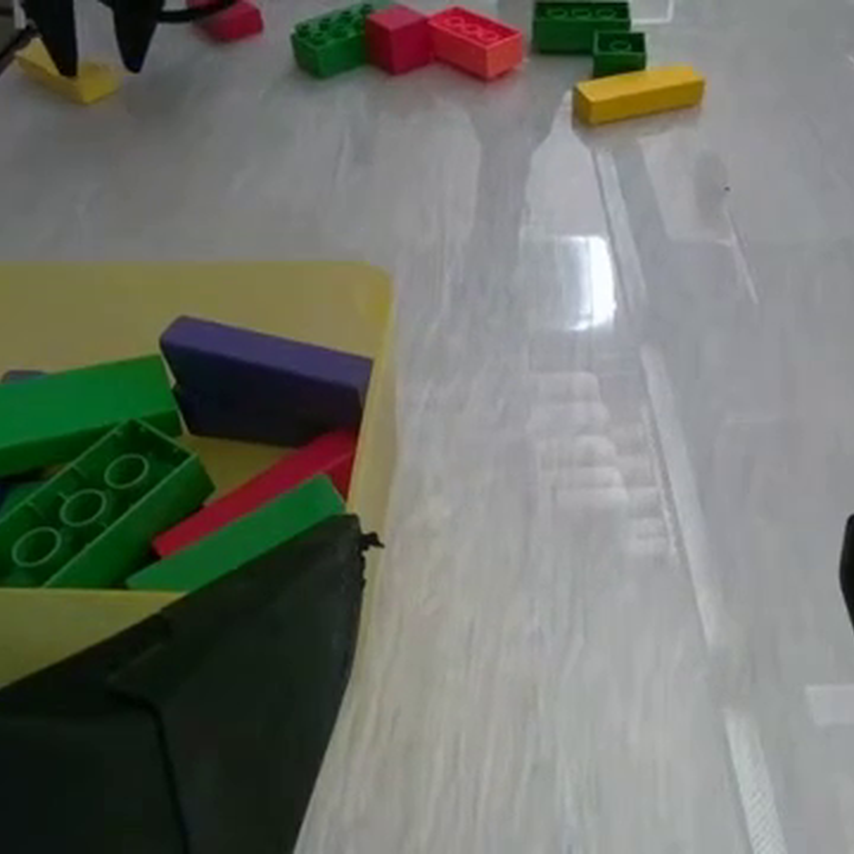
the green block seen at (x=8, y=428) sideways distance from gripper = Left: 0.177 m
the red rectangular block seen at (x=323, y=459) left-right relation to gripper = Left
the green block seen at (x=8, y=428) forward offset from the jaw tips along the tool axis = 0.140 m
end effector approach offset of the red rectangular block seen at (x=323, y=459) = 0.145 m
